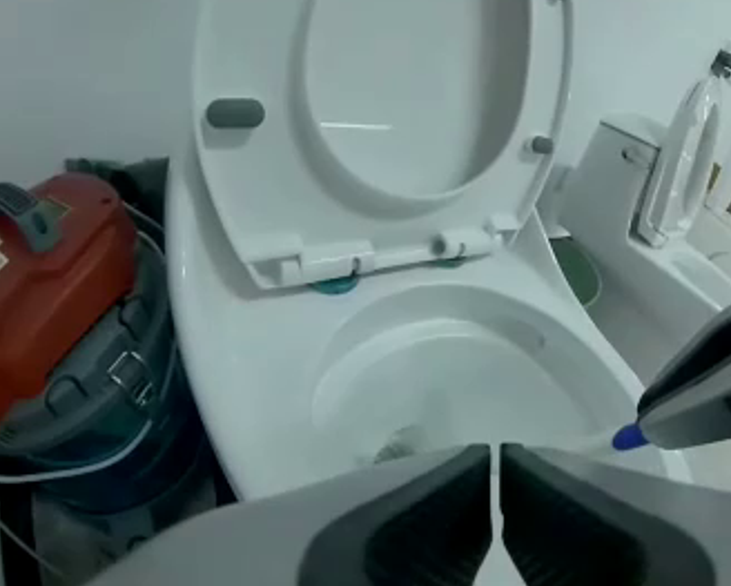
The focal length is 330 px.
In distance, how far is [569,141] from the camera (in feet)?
2.735

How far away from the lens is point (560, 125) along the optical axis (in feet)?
1.084

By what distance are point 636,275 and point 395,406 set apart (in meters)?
0.648

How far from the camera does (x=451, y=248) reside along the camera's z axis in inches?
14.32

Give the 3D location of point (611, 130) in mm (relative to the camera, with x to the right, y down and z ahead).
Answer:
(549, -396, 592)

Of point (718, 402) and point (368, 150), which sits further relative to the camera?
point (368, 150)

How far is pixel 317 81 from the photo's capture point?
241mm

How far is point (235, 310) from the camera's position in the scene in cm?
29.9

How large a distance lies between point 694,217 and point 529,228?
76.1 centimetres

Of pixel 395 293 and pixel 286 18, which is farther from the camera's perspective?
pixel 395 293

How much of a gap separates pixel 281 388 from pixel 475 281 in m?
0.243

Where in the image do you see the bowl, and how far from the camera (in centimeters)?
(440,362), 42.5 centimeters

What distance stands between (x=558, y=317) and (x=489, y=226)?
0.467ft

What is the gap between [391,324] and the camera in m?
0.386

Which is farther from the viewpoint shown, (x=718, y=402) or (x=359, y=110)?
(x=359, y=110)

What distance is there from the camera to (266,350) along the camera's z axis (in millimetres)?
282

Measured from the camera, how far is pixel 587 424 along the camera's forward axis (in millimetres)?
318

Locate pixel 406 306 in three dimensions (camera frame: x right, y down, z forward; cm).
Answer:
(4.5, 1.5, 38.1)
